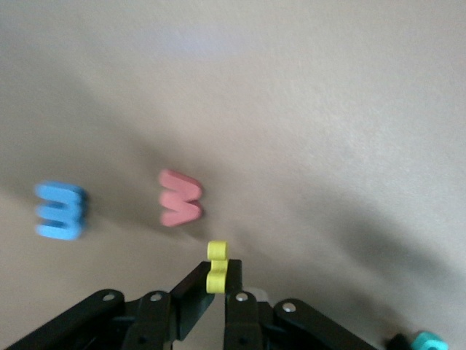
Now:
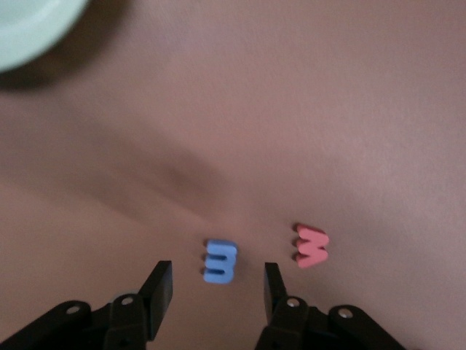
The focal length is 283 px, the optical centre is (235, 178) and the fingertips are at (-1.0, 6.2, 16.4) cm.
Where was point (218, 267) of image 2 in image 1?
[55, 217]
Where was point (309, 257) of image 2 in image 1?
[175, 212]
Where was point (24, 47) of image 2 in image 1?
out of view
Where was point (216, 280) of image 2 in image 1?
[55, 235]
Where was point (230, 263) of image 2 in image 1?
[70, 213]
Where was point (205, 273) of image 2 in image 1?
[38, 225]
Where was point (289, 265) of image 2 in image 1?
[155, 221]
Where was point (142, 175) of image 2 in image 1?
out of view
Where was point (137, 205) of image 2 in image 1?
out of view
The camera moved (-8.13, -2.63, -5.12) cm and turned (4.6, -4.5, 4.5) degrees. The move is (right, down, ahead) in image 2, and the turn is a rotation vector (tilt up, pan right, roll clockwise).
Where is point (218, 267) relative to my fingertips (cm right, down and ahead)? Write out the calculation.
Match in image 1: (55, 217)
Lens distortion: small
Corrected for the turn = (55, 217) rotated by (-4.6, 4.5, -4.5) degrees = (87, 251)
Parallax in x = 87 − 218 = -131 px
Pixels from centre = 87 − 235 = -148 px
Depth = (focal length × move right − pixels from centre × move ahead) / parallax = (283 × (-8.13) − (-148) × (-5.12)) / (-131) = (-2300.79 − 757.76) / (-131) = -3058.55 / (-131) = 23.3 cm
Right of the camera = (x − centre x) × depth / focal length = (218 − 235) × 23.3 / 283 = -1.4 cm
Down from the camera = (y − centre y) × depth / focal length = (267 − 178) × 23.3 / 283 = 7.3 cm
Offset = (right, down, depth) − fingertips = (-1.4, 7.3, 23.3) − (-1.0, 6.2, 16.4) = (-0.4, 1.1, 6.9) cm
Between the fingers? no
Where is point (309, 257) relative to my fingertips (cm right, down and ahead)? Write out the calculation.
Match in image 1: (175, 212)
Lens distortion: small
Corrected for the turn = (175, 212) rotated by (-4.6, 4.5, -4.5) degrees = (201, 238)
Parallax in x = 201 − 309 = -108 px
Pixels from centre = 201 − 235 = -34 px
Depth = (focal length × move right − pixels from centre × move ahead) / parallax = (283 × (-8.13) − (-34) × (-5.12)) / (-108) = (-2300.79 − 174.08) / (-108) = -2474.87 / (-108) = 22.9 cm
Right of the camera = (x − centre x) × depth / focal length = (309 − 235) × 22.9 / 283 = 6.0 cm
Down from the camera = (y − centre y) × depth / focal length = (257 − 178) × 22.9 / 283 = 6.4 cm
Offset = (right, down, depth) − fingertips = (6.0, 6.4, 22.9) − (-1.0, 6.2, 16.4) = (7.0, 0.2, 6.5) cm
Between the fingers? no
